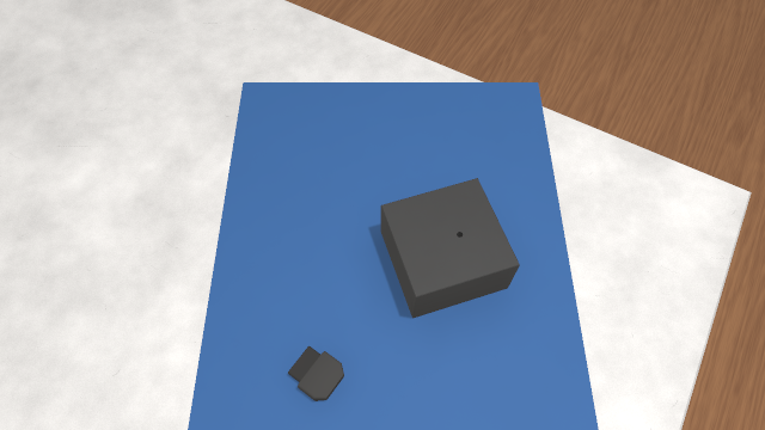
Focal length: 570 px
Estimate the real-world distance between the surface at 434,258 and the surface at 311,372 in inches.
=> 4.5 in
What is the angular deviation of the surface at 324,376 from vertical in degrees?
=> 88°
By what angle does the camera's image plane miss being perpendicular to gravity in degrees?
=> 29°
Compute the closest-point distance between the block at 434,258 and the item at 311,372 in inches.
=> 2.4 in
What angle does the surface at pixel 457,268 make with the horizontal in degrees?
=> 0°
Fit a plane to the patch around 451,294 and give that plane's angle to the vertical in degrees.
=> 0°
